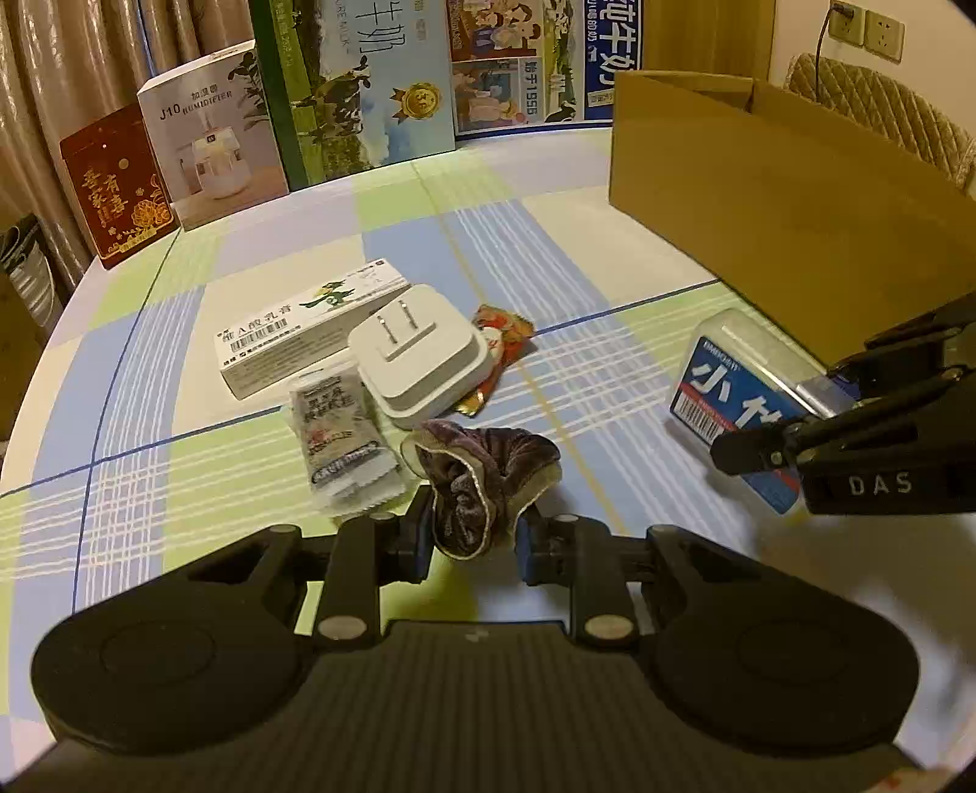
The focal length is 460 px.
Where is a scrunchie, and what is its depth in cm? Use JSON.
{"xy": [481, 481], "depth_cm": 12.5}
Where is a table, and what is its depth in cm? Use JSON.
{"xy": [549, 243], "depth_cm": 34.1}
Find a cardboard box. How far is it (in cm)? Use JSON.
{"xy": [762, 182], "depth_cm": 22.4}
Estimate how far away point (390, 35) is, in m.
0.364
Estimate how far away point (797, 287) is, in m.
0.235
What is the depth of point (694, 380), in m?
0.179
